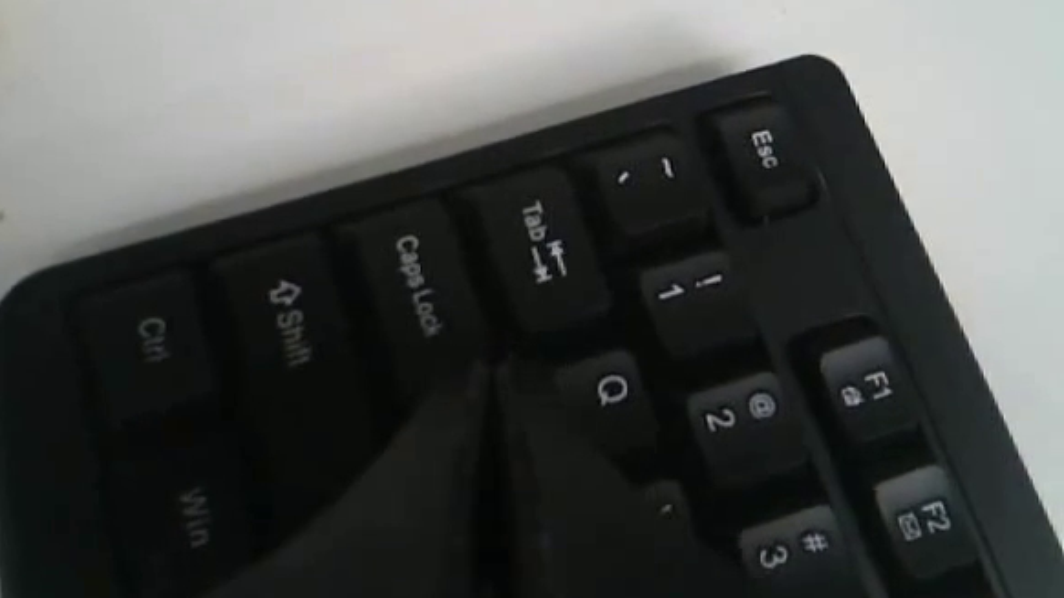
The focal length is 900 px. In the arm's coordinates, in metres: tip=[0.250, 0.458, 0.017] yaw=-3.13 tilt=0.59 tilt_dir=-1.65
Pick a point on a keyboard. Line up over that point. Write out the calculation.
Keyboard: at (772, 147)
Where the gripper would land: (474, 464)
Gap right in the picture ≈ 0.044 m
Gap up in the picture ≈ 0.049 m
Picture right, in the arm's axes = (cos(yaw), sin(yaw)) = (cos(-3.13), sin(-3.13)) = (-1.000, -0.012)
Picture up, in the arm's axes = (-sin(yaw), cos(yaw)) = (0.012, -1.000)
Move = gap right × picture right + gap up × picture up = 0.044 × (-1.000, -0.012) + 0.049 × (0.012, -1.000) = (-0.043, -0.050) m
Target = tip + move = (0.250, 0.458) + (-0.043, -0.050) = (0.207, 0.408) m
Length of the move = √((-0.043)² + (-0.050)²) = 0.066 m
Lined up to begin with (within 0.02 m)? 0.066 ≥ 0.02, so no
